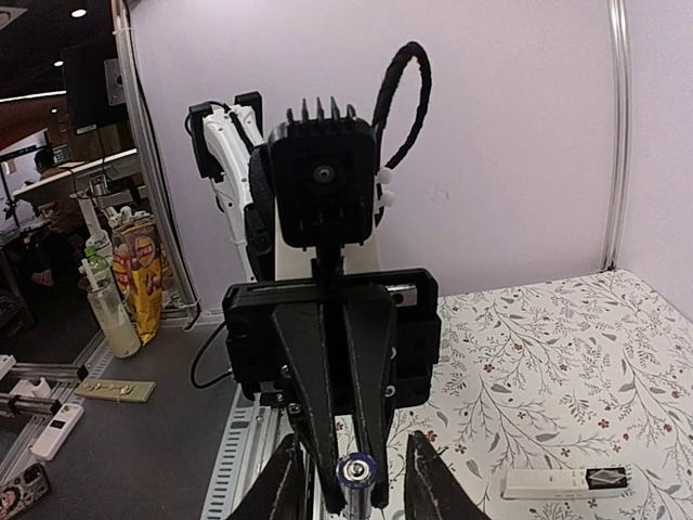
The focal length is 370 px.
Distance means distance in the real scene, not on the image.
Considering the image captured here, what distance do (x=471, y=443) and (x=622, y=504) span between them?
217mm

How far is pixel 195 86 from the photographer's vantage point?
0.618 meters

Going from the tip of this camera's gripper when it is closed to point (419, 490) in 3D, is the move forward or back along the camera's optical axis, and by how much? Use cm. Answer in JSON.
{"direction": "back", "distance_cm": 2.4}

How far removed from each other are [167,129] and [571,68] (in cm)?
84.2

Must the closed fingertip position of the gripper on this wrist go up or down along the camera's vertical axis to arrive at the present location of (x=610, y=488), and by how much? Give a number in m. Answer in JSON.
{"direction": "down", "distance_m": 0.207}

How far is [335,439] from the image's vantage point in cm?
10.7

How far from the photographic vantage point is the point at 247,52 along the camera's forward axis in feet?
1.960

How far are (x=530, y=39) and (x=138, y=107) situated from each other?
0.791 metres

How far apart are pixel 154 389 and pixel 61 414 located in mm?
201

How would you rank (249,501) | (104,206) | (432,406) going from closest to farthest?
(249,501) → (432,406) → (104,206)

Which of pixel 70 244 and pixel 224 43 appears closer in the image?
pixel 224 43

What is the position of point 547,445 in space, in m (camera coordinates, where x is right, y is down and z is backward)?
(0.258, 0.244, -0.388)

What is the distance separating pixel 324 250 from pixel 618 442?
18.93 inches

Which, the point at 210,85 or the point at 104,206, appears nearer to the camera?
the point at 210,85

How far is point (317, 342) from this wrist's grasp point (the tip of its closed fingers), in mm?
47

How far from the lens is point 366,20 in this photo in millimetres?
579

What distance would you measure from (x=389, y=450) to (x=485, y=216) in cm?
51.5

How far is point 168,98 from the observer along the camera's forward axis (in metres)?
0.624

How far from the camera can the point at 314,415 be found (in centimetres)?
11.2

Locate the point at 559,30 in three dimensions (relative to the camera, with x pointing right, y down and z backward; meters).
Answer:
(0.433, -0.464, -0.573)

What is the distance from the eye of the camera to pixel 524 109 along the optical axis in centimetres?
64.9

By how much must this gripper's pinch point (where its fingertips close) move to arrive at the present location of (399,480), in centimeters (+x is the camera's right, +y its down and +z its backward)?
(6.1, 21.9, -29.8)

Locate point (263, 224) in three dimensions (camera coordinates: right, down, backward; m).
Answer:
(-0.068, -0.026, -0.295)

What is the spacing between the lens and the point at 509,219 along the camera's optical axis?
0.747 metres

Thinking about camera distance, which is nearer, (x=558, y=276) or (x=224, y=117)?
(x=224, y=117)

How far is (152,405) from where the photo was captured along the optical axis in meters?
0.547

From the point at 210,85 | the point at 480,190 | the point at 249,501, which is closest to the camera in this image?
the point at 249,501
